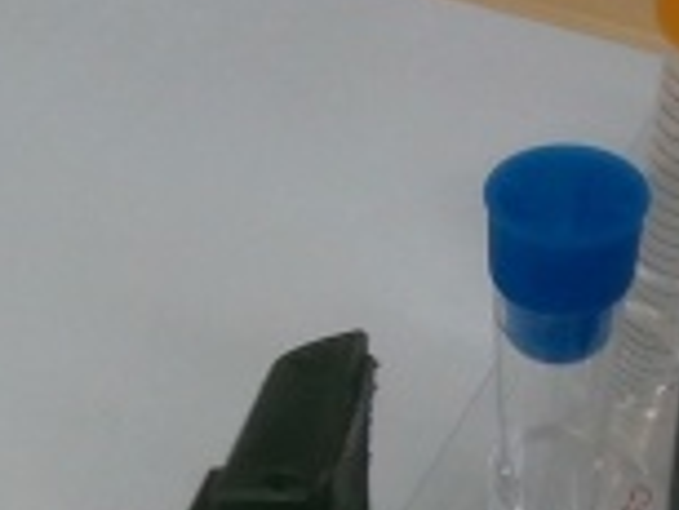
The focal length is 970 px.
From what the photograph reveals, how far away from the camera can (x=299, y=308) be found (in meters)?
0.24

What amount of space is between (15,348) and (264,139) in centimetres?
9.1

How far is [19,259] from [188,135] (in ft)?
0.20

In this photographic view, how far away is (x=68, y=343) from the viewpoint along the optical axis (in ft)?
0.80

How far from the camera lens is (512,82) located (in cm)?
29.3

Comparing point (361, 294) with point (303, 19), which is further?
point (303, 19)

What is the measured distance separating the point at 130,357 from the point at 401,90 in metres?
0.12

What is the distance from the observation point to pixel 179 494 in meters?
0.21

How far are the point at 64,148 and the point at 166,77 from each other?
0.04 m

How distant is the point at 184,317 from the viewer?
0.25m

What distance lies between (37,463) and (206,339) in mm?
48

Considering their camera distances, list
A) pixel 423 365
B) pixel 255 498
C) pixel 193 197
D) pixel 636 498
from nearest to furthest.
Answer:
pixel 255 498
pixel 636 498
pixel 423 365
pixel 193 197

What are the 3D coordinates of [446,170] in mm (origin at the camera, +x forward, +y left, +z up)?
(270, -30, 23)

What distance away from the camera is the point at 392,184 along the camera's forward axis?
26.9cm

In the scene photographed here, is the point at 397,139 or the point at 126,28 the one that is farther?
the point at 126,28

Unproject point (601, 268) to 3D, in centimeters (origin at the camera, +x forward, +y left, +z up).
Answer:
(9.4, -2.6, -0.1)

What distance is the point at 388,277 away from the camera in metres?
0.25

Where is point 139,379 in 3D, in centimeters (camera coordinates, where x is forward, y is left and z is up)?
(23.4, 4.7, -3.0)

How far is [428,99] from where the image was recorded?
0.957ft

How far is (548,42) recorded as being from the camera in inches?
11.97

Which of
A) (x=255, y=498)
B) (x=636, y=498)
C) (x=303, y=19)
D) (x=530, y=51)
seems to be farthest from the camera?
(x=303, y=19)

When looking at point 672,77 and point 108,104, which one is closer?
point 672,77
